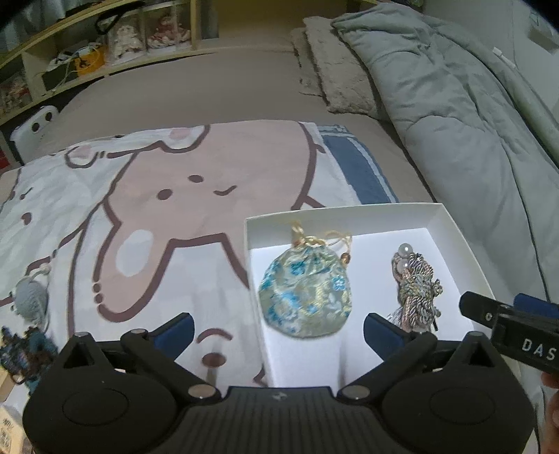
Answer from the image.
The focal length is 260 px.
Prompt: check: width of the round brocade pouch < 6 in?
Response: yes

Prompt: Could you work out the distance between the shallow white box at (335, 212) and the cartoon-print blanket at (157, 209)?
Response: 9 in

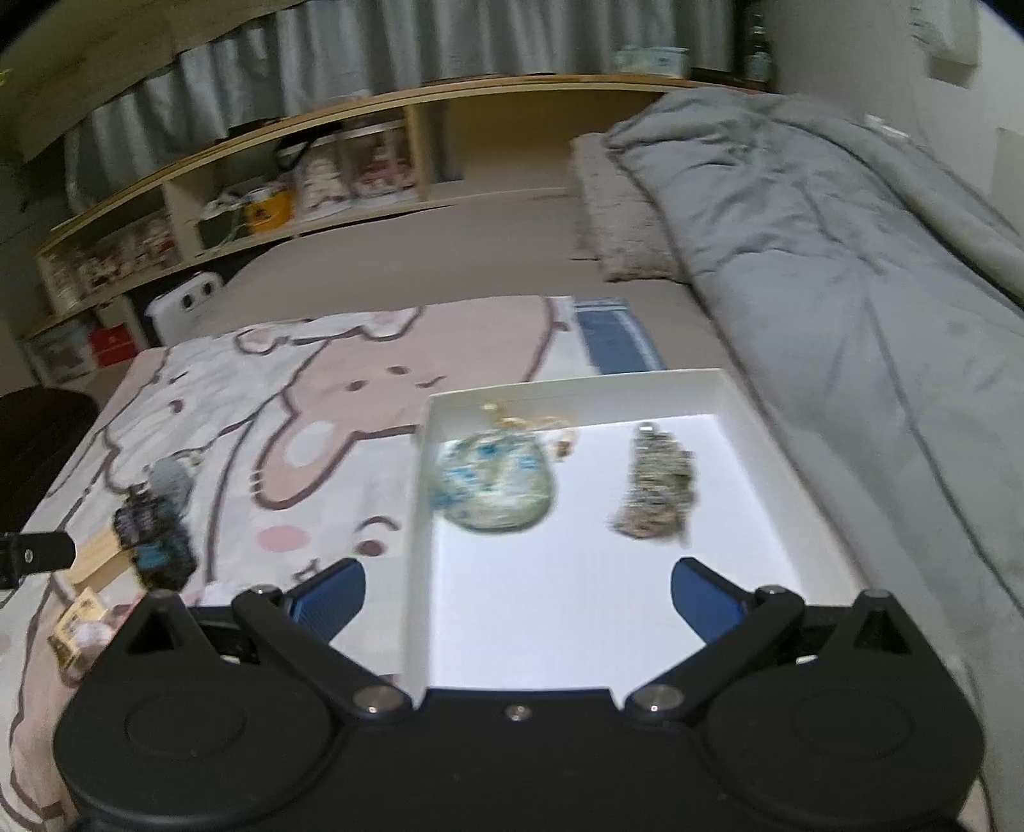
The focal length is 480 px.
Prompt: check: width of the blue floral pouch < 2 in?
Response: no

Prompt: Could you work out the distance between the blue floral pouch at (491, 484) and the white tray at (736, 400)?
Response: 9 in

